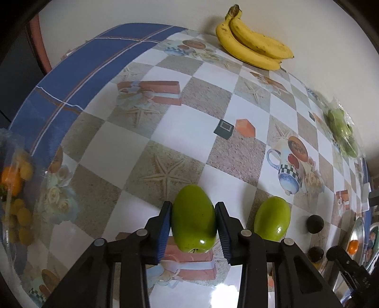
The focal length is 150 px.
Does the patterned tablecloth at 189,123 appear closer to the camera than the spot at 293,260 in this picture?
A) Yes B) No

B

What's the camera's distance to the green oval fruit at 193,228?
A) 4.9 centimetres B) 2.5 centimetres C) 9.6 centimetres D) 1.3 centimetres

C

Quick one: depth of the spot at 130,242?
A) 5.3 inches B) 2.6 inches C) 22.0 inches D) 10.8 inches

B

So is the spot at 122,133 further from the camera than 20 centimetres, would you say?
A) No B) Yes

A

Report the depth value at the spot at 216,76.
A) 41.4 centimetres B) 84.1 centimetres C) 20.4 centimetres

C

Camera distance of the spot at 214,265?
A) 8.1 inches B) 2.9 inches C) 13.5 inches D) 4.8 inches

D

